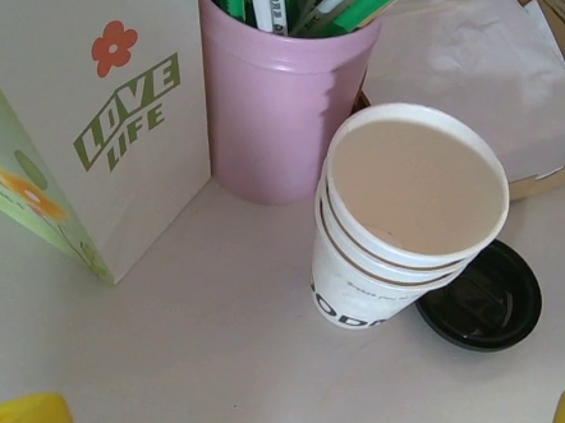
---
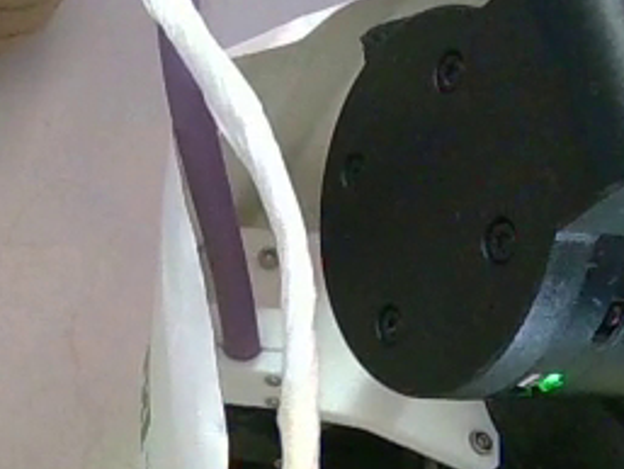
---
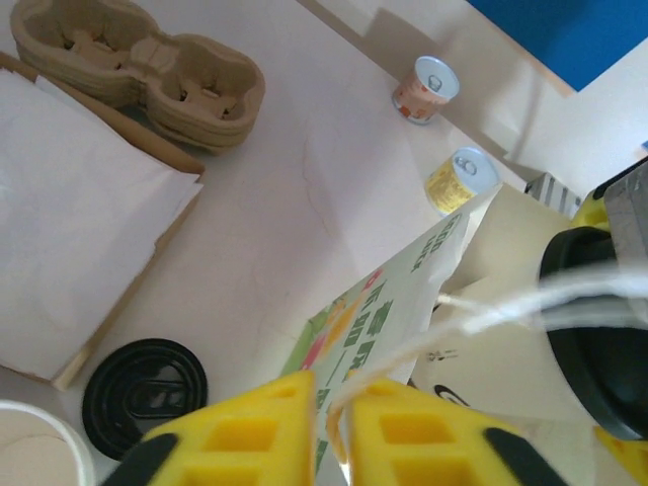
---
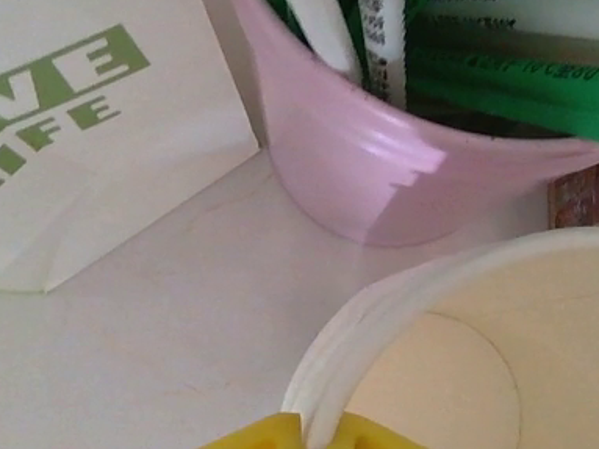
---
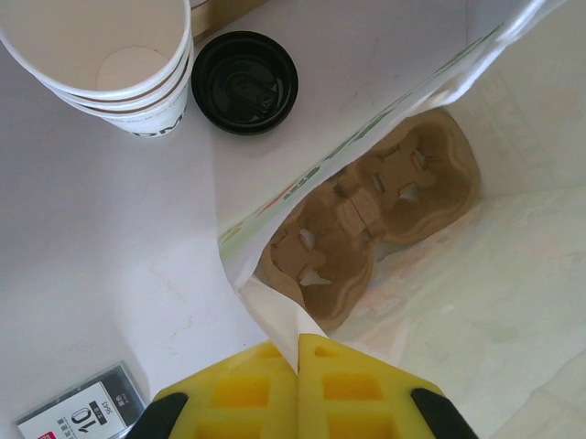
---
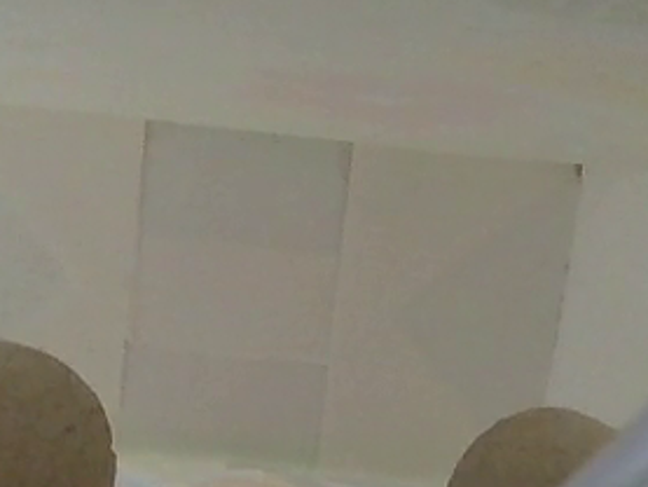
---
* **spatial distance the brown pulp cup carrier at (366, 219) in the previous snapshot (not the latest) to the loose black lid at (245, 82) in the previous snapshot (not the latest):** 16.2 cm
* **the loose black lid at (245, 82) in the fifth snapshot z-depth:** 32.0 cm
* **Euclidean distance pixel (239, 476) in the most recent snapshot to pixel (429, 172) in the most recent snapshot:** 10.8 cm
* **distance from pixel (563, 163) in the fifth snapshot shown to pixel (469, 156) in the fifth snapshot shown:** 7.1 cm
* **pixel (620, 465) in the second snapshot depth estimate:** 20.5 cm
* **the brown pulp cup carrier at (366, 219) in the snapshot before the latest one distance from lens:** 30.8 cm
